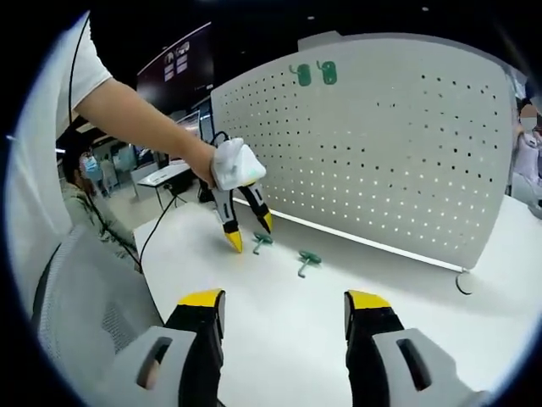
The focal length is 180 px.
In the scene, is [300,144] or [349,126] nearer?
[349,126]

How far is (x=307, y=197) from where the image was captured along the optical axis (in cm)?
37.9

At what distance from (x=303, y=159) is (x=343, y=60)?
20.9 cm

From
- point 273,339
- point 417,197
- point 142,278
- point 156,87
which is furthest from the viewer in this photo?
point 156,87

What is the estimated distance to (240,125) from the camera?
42.3cm

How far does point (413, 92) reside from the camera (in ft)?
0.531

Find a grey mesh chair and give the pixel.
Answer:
[85,314]

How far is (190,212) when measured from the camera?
541mm

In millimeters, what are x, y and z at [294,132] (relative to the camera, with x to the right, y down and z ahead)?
(25, -150, 331)

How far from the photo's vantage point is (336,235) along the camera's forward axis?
36.1 centimetres

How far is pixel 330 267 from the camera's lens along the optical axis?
28.3 cm

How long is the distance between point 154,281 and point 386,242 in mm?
456

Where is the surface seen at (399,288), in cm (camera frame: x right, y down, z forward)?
(18.2, 12.4, 21.4)

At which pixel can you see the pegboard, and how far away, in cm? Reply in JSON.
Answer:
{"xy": [381, 144], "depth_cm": 23.5}

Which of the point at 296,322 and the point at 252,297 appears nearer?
the point at 296,322

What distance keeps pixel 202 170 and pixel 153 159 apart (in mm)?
5034

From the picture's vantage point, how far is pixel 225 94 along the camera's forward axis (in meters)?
0.410

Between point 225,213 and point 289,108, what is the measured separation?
0.767 ft

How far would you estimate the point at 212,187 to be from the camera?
297mm
